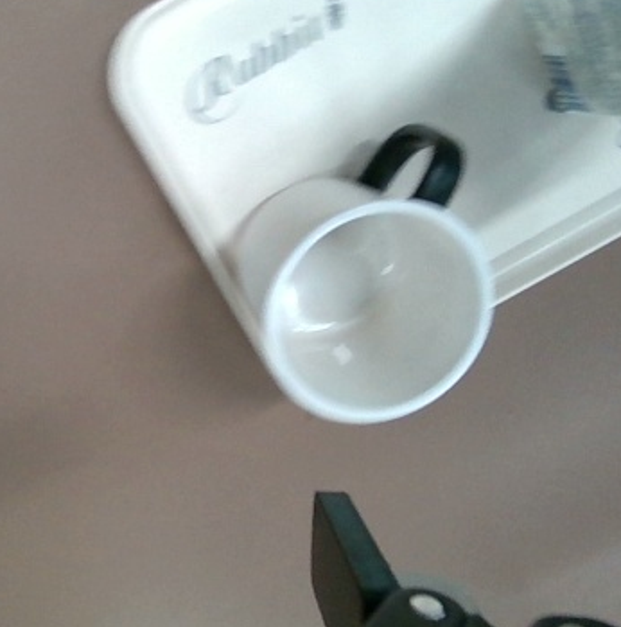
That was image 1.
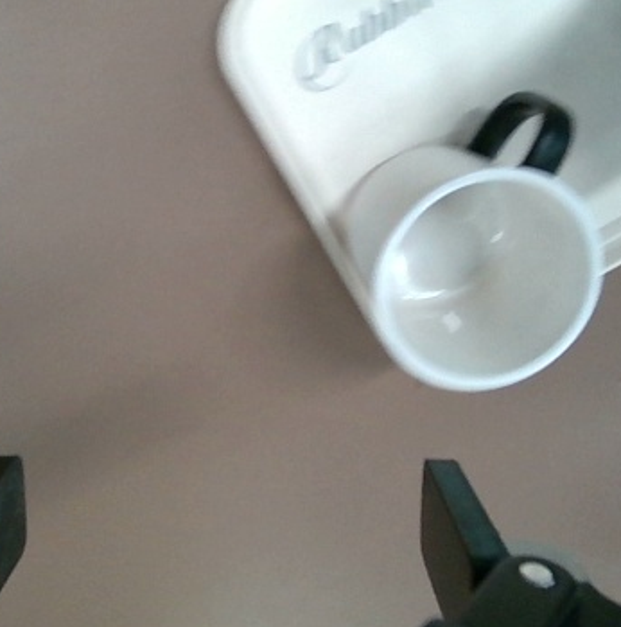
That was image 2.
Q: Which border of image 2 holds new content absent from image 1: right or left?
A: left
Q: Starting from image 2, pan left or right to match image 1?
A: right
